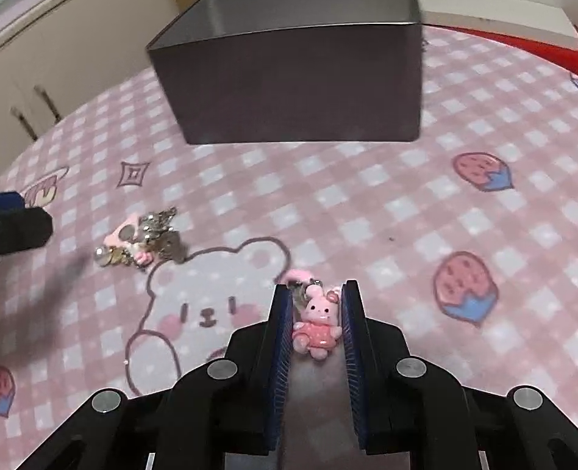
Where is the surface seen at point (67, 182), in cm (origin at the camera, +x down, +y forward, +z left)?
(-3.5, 23.5, 15.8)

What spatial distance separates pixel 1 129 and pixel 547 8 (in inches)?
65.57

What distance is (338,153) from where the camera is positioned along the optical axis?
0.196 m

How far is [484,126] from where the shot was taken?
0.188 m

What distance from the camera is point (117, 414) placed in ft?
0.214

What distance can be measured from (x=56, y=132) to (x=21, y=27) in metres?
0.507

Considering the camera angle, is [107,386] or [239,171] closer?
[107,386]

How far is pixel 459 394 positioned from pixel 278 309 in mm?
55

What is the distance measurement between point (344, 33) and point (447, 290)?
11.8 centimetres

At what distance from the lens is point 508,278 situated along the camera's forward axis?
0.443 feet

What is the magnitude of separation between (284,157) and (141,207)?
0.279ft

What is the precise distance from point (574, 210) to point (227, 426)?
0.175 metres

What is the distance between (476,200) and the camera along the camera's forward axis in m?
0.161

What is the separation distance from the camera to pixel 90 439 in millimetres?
57

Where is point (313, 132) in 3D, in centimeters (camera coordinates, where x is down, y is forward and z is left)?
(-5.6, 20.1, -1.3)

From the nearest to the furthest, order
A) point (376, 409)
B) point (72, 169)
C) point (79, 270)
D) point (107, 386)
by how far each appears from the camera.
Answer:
point (376, 409) → point (107, 386) → point (79, 270) → point (72, 169)

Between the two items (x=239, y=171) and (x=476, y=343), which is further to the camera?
(x=239, y=171)

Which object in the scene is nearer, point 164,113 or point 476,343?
point 476,343

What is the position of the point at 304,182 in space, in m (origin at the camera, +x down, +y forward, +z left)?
(-0.026, 0.188, -0.008)

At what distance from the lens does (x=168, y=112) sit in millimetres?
258

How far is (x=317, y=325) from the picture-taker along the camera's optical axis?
130 millimetres

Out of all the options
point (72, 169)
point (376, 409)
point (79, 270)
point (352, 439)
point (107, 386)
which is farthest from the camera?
point (72, 169)

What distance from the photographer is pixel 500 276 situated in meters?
0.137
